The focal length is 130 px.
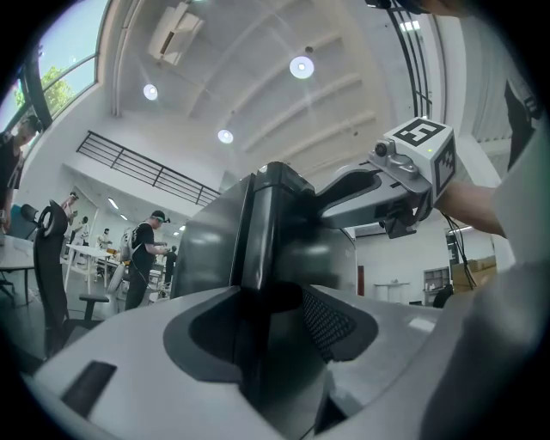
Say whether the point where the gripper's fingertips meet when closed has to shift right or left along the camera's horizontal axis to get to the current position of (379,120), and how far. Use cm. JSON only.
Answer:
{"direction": "right", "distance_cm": 419.4}

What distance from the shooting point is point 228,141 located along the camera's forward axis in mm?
4034

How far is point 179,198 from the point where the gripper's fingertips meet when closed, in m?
4.83

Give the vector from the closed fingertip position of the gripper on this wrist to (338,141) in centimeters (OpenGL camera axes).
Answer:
(290.6, 367.9, -490.2)

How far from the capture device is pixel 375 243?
3.73 meters

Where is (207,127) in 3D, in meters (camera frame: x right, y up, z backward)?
(-2.923, 4.121, -4.629)

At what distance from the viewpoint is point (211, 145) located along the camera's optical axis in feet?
15.95

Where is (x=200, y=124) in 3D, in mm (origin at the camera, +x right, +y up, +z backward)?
(-3192, 4228, -4440)

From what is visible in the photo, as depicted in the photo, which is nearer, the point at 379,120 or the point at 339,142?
the point at 379,120

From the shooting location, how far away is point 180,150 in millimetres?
3874

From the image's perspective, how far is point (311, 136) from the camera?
199.47 inches

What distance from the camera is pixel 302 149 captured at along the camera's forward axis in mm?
5742

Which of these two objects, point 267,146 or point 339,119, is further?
point 267,146

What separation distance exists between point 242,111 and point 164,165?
3552mm

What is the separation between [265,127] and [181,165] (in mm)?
3654

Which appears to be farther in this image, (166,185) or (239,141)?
(239,141)

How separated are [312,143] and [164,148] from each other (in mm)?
5913

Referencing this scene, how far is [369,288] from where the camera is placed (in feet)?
11.17

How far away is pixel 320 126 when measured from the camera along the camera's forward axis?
15.060 feet

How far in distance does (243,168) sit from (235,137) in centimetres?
152.6

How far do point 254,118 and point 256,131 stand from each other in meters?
0.61

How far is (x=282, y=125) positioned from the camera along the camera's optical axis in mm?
4770

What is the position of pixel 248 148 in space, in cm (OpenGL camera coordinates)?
(-121.5, 351.9, -573.5)

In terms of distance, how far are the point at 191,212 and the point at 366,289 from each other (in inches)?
251.37
